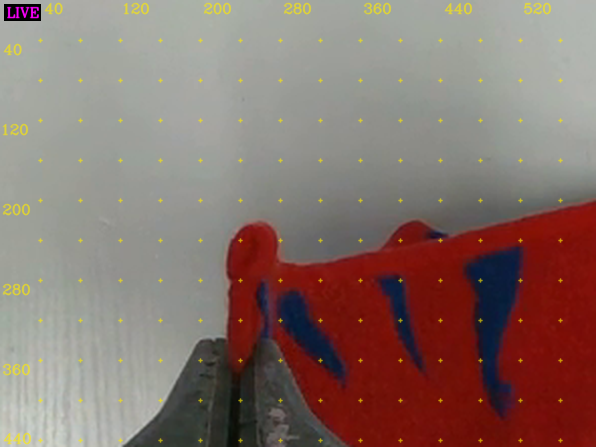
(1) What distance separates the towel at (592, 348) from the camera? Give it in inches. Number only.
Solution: 12.5
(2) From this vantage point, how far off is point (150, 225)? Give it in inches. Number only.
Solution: 12.7
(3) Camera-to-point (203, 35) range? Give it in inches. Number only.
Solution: 13.1
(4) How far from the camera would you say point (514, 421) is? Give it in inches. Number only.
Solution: 12.1
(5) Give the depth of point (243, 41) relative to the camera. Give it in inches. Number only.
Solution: 13.1
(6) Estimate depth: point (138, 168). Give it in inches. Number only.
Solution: 12.7
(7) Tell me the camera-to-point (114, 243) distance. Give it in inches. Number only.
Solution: 12.6
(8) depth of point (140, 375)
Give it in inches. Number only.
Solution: 12.4
